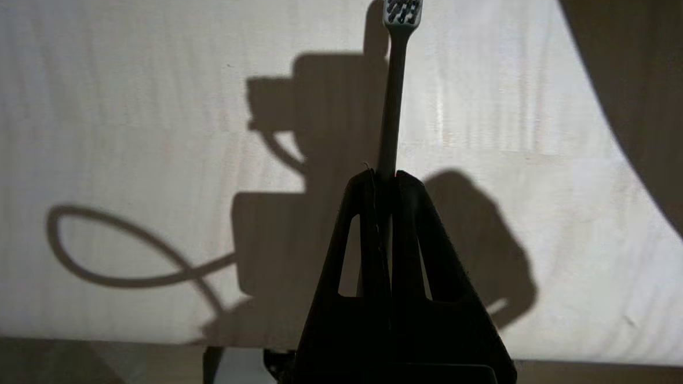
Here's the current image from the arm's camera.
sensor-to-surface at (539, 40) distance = 16.8 centimeters.
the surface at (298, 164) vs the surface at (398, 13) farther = The surface at (298, 164).
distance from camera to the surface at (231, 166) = 17.9 centimeters.
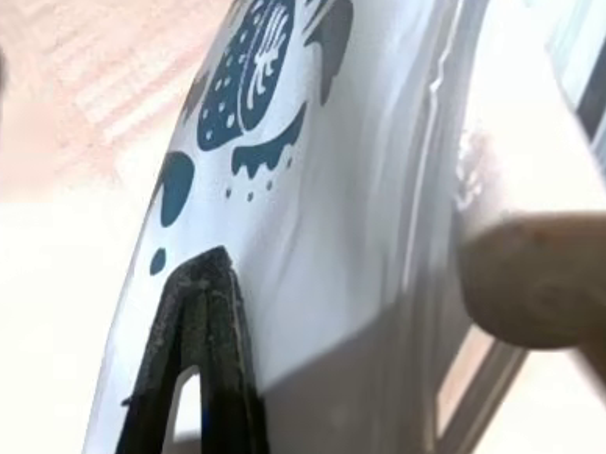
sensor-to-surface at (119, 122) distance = 28.3 centimeters.
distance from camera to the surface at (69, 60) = 28.8 centimeters.
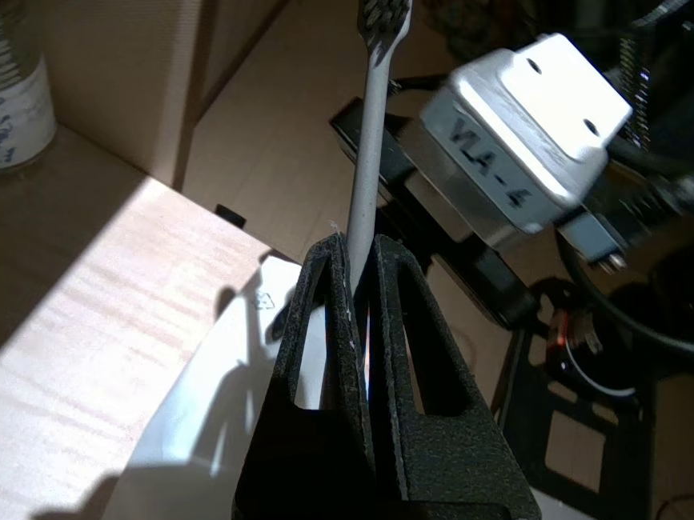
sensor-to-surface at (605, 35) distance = 16.9 centimeters.
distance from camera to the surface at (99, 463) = 24.8 centimeters.
